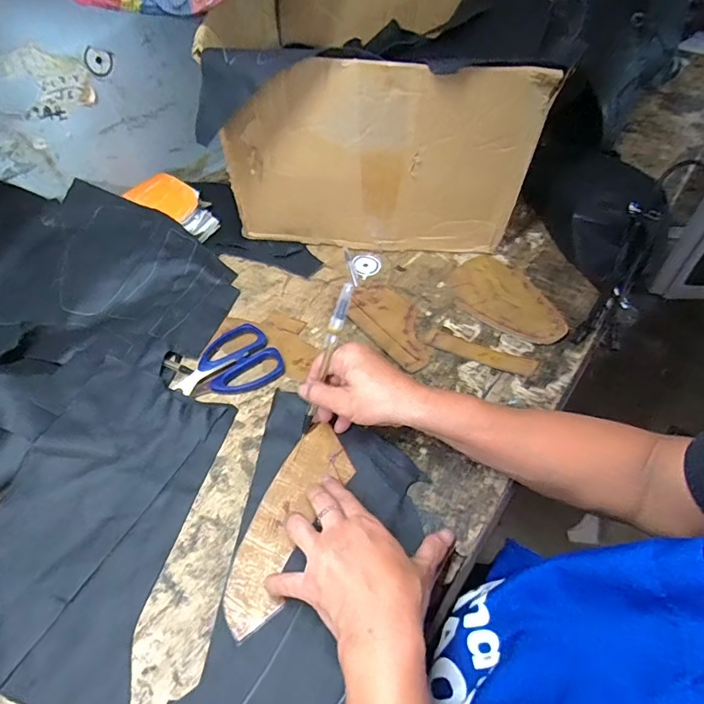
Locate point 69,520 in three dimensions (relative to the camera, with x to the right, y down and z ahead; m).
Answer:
(-0.238, 0.142, 0.384)

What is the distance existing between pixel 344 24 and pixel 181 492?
27.95 inches

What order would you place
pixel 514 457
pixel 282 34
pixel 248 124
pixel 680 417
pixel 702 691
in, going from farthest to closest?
pixel 680 417 → pixel 282 34 → pixel 248 124 → pixel 514 457 → pixel 702 691

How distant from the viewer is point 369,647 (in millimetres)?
262

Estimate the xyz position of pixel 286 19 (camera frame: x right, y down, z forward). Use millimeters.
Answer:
(-100, -506, 695)

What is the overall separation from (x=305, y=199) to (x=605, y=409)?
47.85 inches

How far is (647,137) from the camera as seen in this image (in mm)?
790

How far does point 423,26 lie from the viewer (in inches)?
27.38

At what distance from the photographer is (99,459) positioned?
0.415 m

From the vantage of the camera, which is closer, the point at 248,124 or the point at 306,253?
the point at 248,124

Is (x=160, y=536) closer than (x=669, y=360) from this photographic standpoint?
Yes

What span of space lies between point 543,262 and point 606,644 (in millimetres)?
465

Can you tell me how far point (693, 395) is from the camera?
1.361m

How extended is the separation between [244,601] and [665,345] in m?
1.574

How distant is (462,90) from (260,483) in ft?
1.350

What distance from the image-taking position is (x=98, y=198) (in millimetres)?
600

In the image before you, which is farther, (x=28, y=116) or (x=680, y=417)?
(x=680, y=417)

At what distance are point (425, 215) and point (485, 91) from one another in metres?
0.157

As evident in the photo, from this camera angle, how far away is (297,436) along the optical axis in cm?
43.8

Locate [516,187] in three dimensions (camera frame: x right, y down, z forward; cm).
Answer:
(19.3, -19.2, 53.4)

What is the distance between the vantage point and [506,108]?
0.453m

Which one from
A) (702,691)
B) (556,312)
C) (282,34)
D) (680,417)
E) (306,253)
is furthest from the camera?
(680,417)

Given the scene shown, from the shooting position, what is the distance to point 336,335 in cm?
39.3
